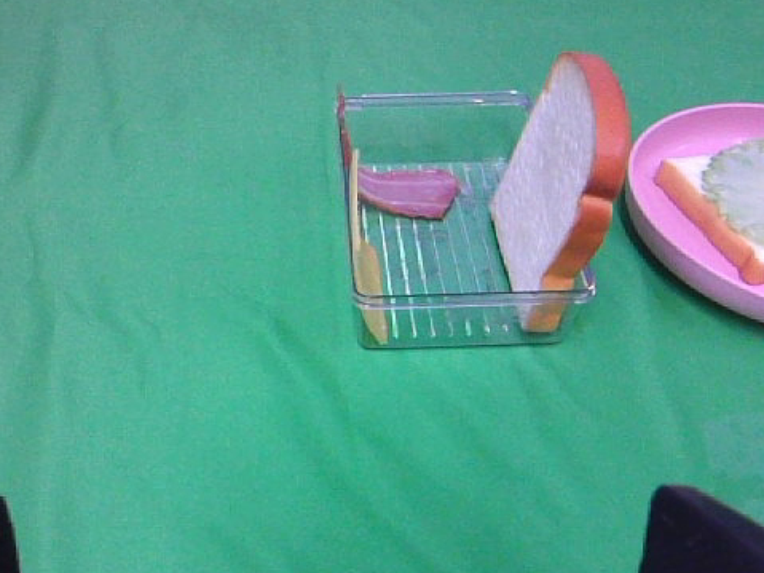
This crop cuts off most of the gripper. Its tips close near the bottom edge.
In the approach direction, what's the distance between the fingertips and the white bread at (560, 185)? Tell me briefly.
Roughly 318mm.
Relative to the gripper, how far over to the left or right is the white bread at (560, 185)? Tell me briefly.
It's 128mm right.
